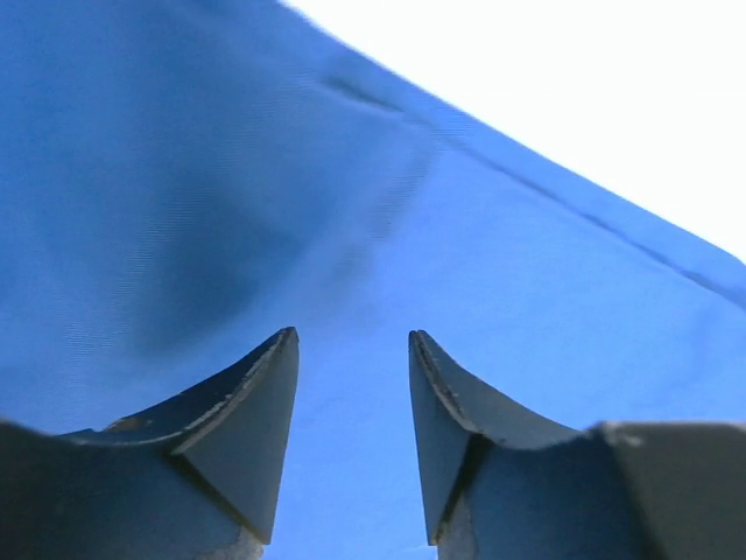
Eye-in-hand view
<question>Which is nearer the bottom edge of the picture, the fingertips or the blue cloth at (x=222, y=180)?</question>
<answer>the fingertips</answer>
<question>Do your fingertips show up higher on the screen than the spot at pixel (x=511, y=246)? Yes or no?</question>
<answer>no</answer>
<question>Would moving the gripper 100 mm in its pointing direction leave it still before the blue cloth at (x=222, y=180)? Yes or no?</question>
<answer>no</answer>
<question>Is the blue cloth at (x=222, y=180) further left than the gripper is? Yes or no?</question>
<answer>yes</answer>
